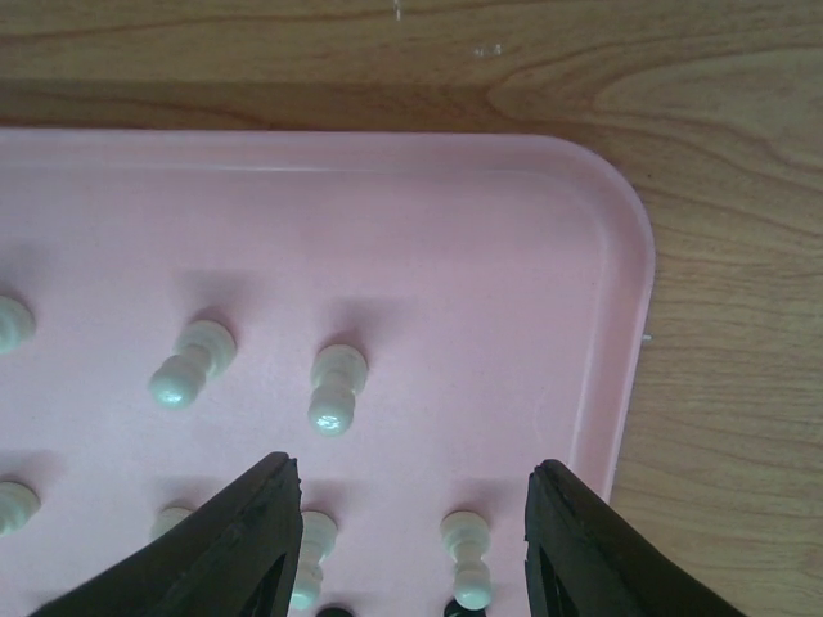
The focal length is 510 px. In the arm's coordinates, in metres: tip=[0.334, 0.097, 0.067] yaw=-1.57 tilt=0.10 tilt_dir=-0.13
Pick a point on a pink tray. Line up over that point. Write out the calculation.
Pink tray: at (484, 262)
Where the gripper would land: (417, 360)
Error right in the image ≈ 0.018 m
Error up in the image ≈ 0.029 m
Image right, in the arm's axes = (cos(yaw), sin(yaw)) = (cos(-1.57), sin(-1.57)) = (0.001, -1.000)
Image up, in the arm's axes = (-sin(yaw), cos(yaw)) = (1.000, 0.001)
Move = error right × image right + error up × image up = 0.018 × (0.001, -1.000) + 0.029 × (1.000, 0.001) = (0.029, -0.018) m
Target = tip + move = (0.334, 0.097) + (0.029, -0.018) = (0.363, 0.079) m
Length of the move = √(0.029² + (-0.018)²) = 0.034 m
Lined up before the move (within 0.02 m)? 0.034 ≥ 0.02, so no
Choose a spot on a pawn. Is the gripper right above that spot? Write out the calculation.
Pawn: at (203, 347)
Where the gripper would land: (417, 360)
Error right in the image ≈ -0.056 m
Error up in the image ≈ 0.009 m
Image right, in the arm's axes = (cos(yaw), sin(yaw)) = (cos(-1.57), sin(-1.57)) = (0.001, -1.000)
Image up, in the arm's axes = (-sin(yaw), cos(yaw)) = (1.000, 0.001)
Move = error right × image right + error up × image up = -0.056 × (0.001, -1.000) + 0.009 × (1.000, 0.001) = (0.009, 0.056) m
Target = tip + move = (0.334, 0.097) + (0.009, 0.056) = (0.343, 0.153) m
Length of the move = √(0.009² + 0.056²) = 0.057 m
Lined up (within 0.02 m)? 0.057 ≥ 0.02, so no
